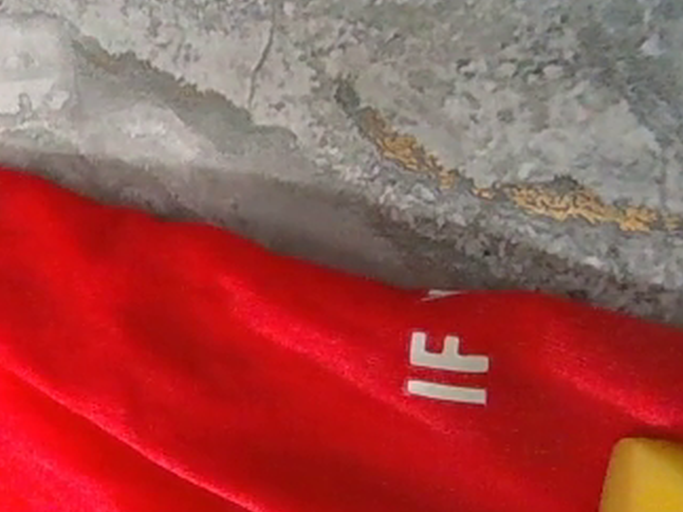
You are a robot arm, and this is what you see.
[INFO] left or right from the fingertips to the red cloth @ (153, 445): left
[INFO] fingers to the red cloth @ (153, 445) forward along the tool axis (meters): 0.02
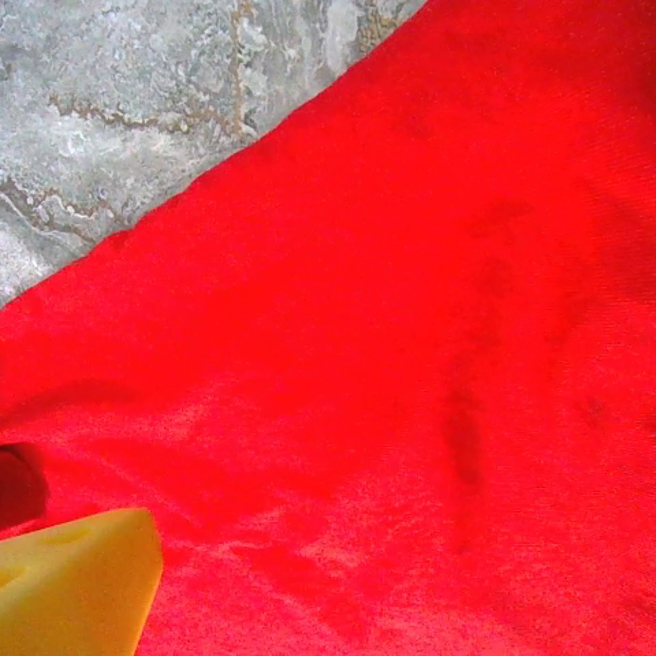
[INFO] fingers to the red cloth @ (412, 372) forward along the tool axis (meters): 0.04
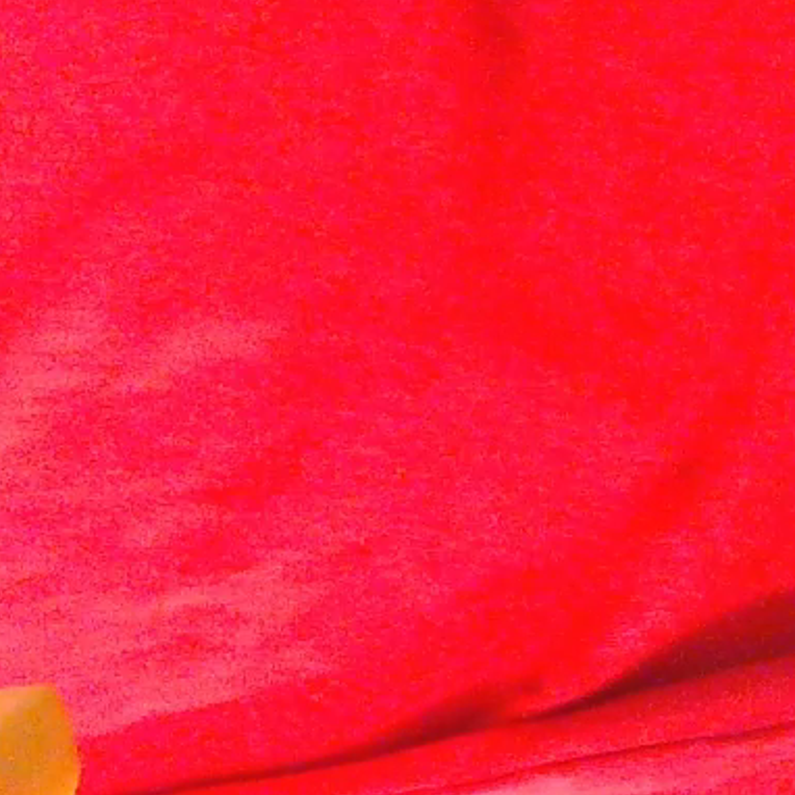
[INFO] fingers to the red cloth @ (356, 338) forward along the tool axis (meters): 0.05
